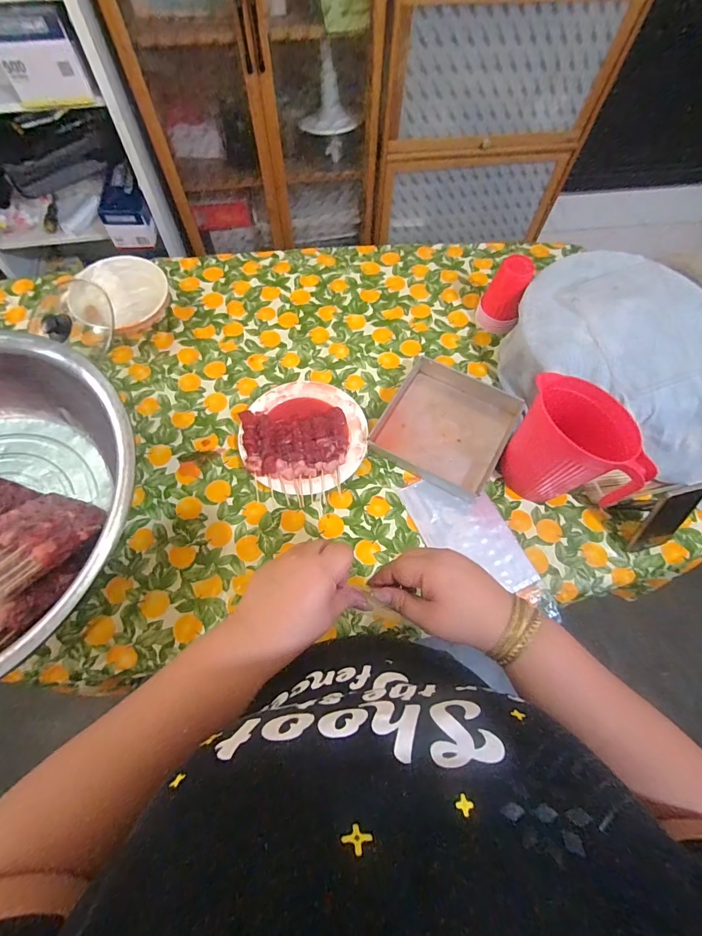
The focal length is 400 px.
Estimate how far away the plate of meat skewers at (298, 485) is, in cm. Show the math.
Endpoints: (236, 438), (368, 438)
Actual size: about 26.2 cm
Size in the image = 368 - 236 = 132 px
Distance = focal length * actual size / size in the image = 400 * 26.2 / 132 = 79.4 cm
